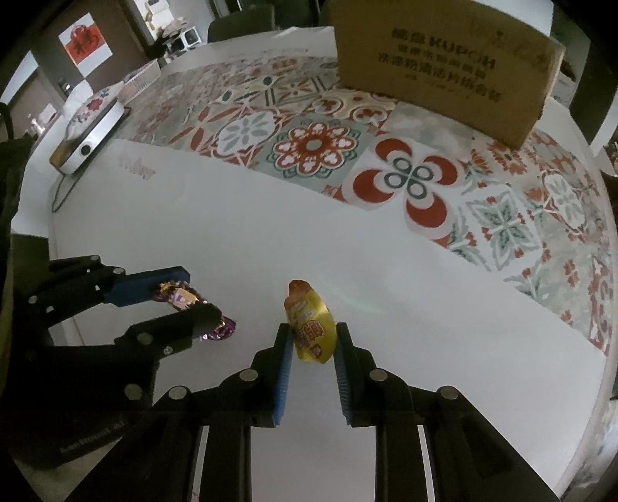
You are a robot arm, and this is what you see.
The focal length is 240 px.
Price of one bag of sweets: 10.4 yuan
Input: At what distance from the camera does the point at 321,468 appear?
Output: 10.7 cm
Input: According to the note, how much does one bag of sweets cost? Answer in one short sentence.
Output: One bag of sweets costs 10.4 yuan.
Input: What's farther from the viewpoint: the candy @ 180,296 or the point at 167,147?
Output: The point at 167,147
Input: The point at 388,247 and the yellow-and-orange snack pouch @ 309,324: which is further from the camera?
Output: The point at 388,247
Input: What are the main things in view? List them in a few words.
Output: Table, cardboard box, wrapped candies, robot grippers
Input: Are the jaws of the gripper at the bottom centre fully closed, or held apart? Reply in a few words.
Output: Held apart, partly open
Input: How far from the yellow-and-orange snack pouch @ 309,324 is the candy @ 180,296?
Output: 7.3 cm
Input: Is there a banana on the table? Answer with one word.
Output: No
